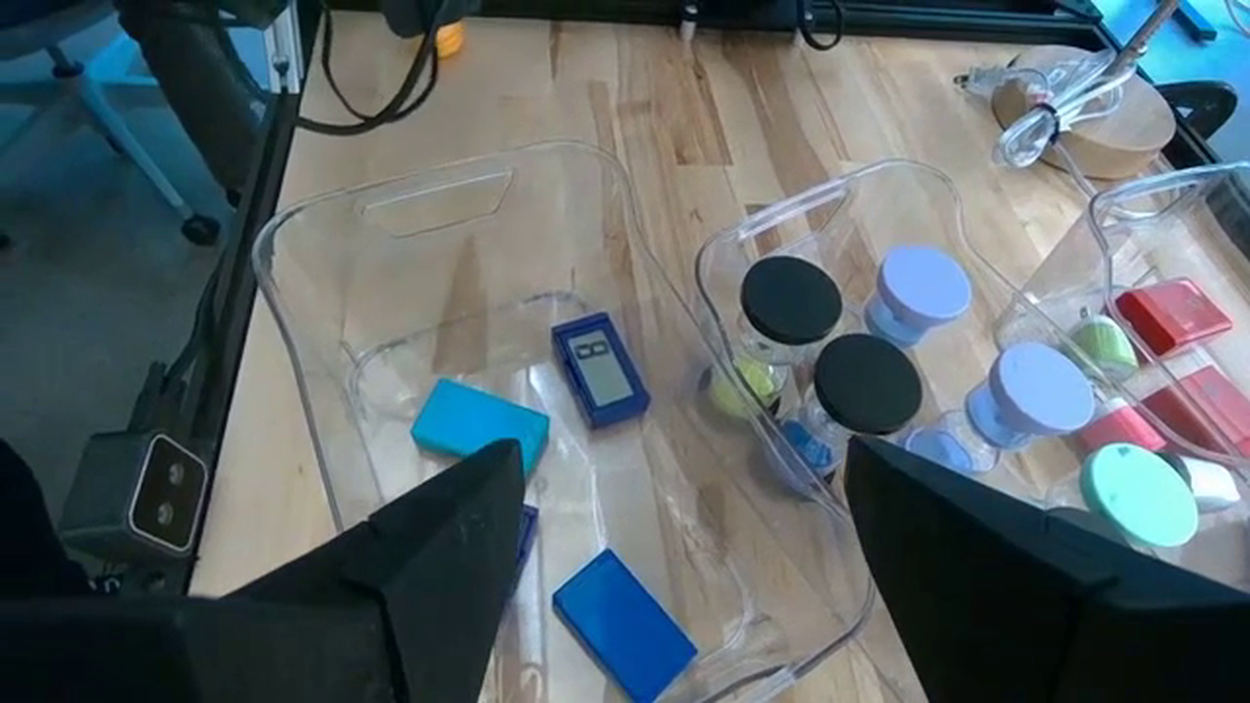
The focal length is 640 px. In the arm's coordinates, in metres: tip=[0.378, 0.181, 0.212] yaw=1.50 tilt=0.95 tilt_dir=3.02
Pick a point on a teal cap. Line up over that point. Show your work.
Teal cap: pixel (1135, 491)
Spot straight below the gripper: (633, 648)
Gap right in the image ≈ 0.202 m
Gap up in the image ≈ 0.049 m
Image right, in the arm's axes = (cos(yaw), sin(yaw)) = (cos(1.50), sin(1.50)) = (0.071, 0.997)
Image up, in the arm's axes = (-sin(yaw), cos(yaw)) = (-0.997, 0.071)
Move = gap right × image right + gap up × image up = 0.202 × (0.071, 0.997) + 0.049 × (-0.997, 0.071) = (-0.035, 0.205) m
Goal = tip + move = (0.378, 0.181) + (-0.035, 0.205) = (0.343, 0.386) m
Distance to move = √((-0.035)² + 0.205²) = 0.208 m
Lined up before moving (within 0.02 m)? 0.208 ≥ 0.02, so no
